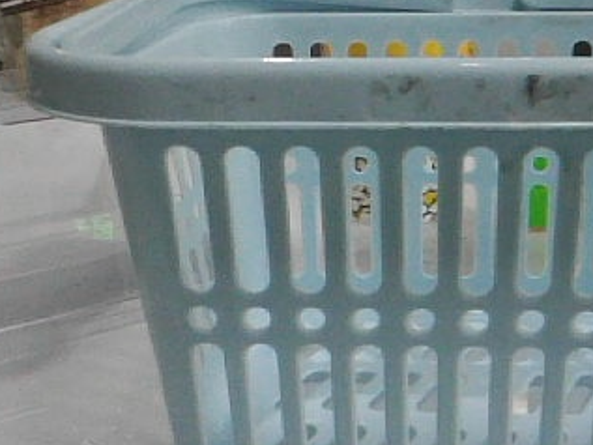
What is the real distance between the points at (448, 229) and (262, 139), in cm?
6.6
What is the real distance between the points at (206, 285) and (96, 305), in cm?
24.6
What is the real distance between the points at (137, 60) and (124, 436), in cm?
20.7
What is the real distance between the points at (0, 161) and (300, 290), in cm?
60.0
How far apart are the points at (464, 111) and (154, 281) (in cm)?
13.0
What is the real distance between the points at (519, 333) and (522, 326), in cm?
0.3
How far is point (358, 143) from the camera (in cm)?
28.9
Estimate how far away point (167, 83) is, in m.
0.263
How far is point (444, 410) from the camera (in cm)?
33.5
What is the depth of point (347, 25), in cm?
46.8
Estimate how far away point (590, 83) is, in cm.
25.9
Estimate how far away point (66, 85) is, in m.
0.274
